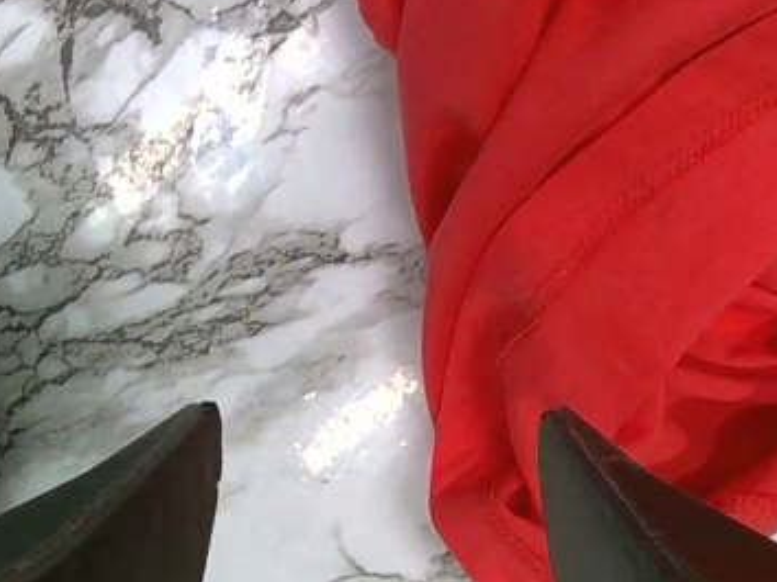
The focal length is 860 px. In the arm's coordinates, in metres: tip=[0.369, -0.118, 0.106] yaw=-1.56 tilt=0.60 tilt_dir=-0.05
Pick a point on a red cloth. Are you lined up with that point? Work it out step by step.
Red cloth: pixel (751, 47)
Where the gripper would land if it went straight down: (378, 295)
Gap right in the picture ≈ 0.081 m
Gap up in the picture ≈ 0.063 m
Picture right, in the arm's axes = (cos(yaw), sin(yaw)) = (cos(-1.56), sin(-1.56)) = (0.011, -1.000)
Picture up, in the arm's axes = (-sin(yaw), cos(yaw)) = (1.000, 0.011)
Move = gap right * picture right + gap up * picture up = 0.081 * (0.011, -1.000) + 0.063 * (1.000, 0.011) = (0.064, -0.080) m
Goal = tip + move = (0.369, -0.118) + (0.064, -0.080) = (0.433, -0.198) m
Length of the move = sqrt(0.064^2 + (-0.080)^2) = 0.102 m
Lined up (within 0.02 m)? 0.102 >= 0.02, so no
